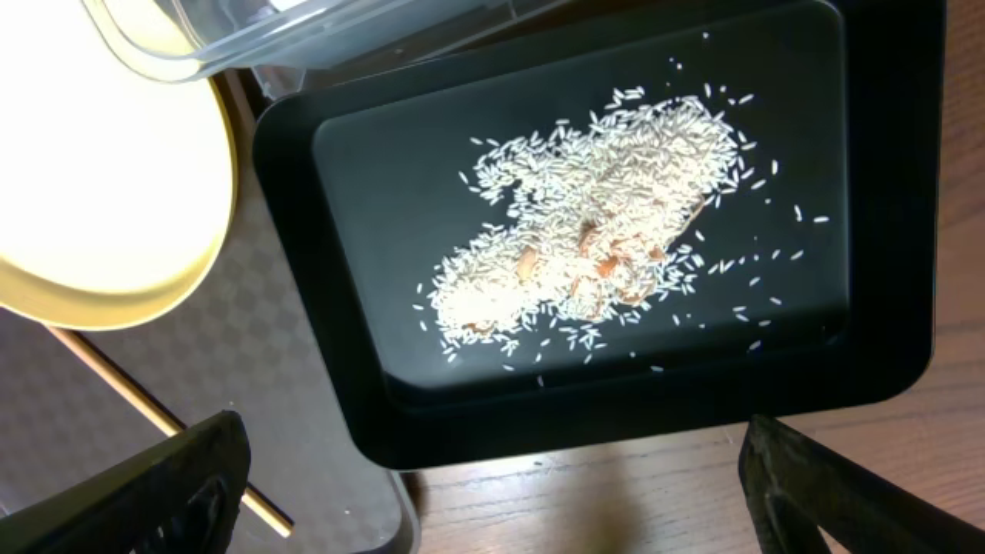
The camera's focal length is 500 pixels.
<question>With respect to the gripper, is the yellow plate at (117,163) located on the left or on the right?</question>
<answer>Left.</answer>
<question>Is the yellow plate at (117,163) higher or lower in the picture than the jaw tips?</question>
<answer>Higher.</answer>
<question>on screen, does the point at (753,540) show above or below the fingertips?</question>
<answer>Below.</answer>
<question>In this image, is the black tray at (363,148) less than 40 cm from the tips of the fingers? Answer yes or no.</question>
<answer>Yes.</answer>
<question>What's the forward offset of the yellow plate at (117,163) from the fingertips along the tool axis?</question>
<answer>Roughly 184 mm.</answer>
